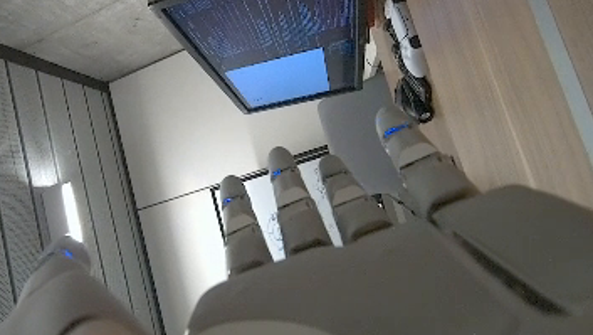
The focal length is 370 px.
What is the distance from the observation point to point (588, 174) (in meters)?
0.290

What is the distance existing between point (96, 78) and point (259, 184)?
1.359 metres

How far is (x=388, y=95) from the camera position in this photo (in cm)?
153.3

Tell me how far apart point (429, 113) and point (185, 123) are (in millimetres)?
1861

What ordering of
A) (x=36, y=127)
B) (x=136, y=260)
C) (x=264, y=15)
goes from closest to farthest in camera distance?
1. (x=264, y=15)
2. (x=36, y=127)
3. (x=136, y=260)

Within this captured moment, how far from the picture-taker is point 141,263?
234.4cm

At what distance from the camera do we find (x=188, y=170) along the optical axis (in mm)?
2403

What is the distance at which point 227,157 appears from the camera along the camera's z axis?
2.370 meters

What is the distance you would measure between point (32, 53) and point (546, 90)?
88.32 inches

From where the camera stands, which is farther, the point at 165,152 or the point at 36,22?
the point at 165,152

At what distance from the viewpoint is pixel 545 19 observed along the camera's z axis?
278mm

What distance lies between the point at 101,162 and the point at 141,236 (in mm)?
553

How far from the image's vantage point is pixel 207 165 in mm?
2389

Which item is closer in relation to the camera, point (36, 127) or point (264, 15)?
point (264, 15)

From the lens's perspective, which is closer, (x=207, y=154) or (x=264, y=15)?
(x=264, y=15)

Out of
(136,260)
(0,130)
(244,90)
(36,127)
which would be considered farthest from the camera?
(136,260)

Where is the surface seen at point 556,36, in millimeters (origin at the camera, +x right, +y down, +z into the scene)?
(159, -77, 272)

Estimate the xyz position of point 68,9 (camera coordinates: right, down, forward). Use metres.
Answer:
(-1.079, -0.688, 1.561)

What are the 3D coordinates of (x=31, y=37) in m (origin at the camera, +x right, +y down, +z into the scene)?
(-1.356, -0.609, 1.656)

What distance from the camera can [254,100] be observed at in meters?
1.123

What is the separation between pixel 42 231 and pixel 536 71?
6.326ft

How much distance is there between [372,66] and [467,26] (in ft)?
5.332

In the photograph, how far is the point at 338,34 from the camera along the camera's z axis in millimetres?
842
